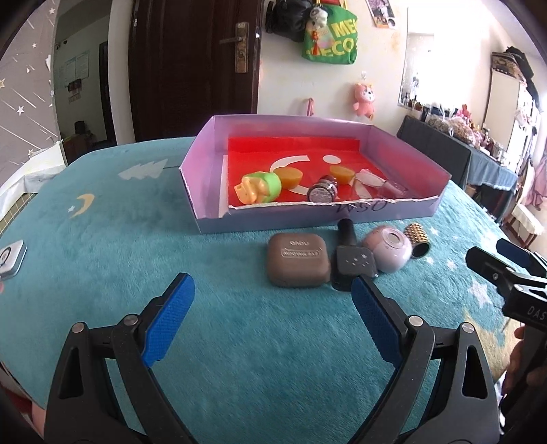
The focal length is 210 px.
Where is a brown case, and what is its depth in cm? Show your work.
Pixel: (297, 256)
Edge pixels: (267, 260), (329, 260)
Span in pixels = 329 − 267 = 62 px
Actual span ≈ 4.7 cm
Distance = focal length × actual span ÷ span in pixels = 210 × 4.7 ÷ 62 = 15.9 cm
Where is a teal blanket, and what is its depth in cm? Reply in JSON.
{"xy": [261, 363], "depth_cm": 10.6}
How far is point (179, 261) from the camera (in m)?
0.16
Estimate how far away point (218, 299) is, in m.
0.14
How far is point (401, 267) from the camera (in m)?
0.16
